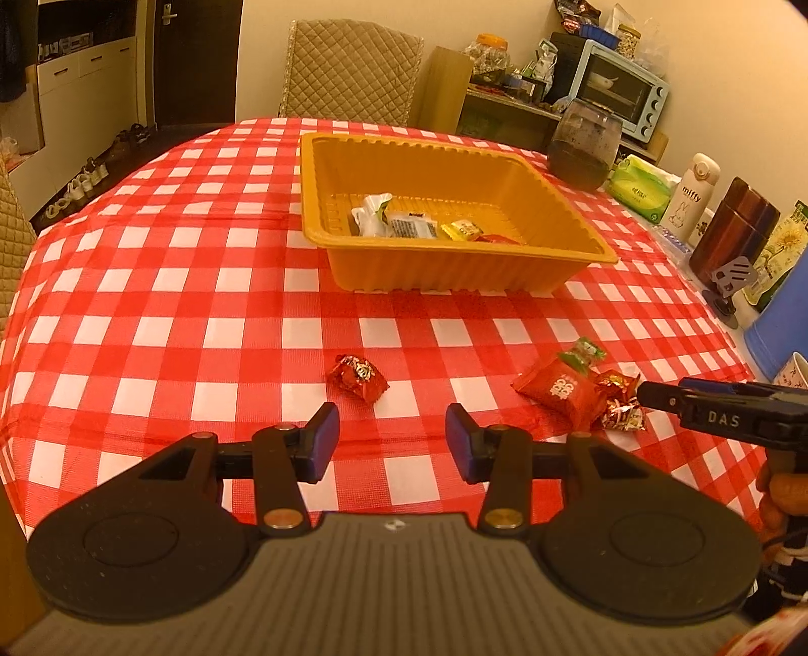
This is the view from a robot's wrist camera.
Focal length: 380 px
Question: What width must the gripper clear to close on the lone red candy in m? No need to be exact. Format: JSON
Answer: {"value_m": 0.02}

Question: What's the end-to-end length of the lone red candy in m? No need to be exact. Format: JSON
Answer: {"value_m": 0.04}

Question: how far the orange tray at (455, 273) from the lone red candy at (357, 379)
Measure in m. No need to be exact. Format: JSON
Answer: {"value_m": 0.13}

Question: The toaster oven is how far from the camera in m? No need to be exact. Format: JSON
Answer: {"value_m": 1.04}

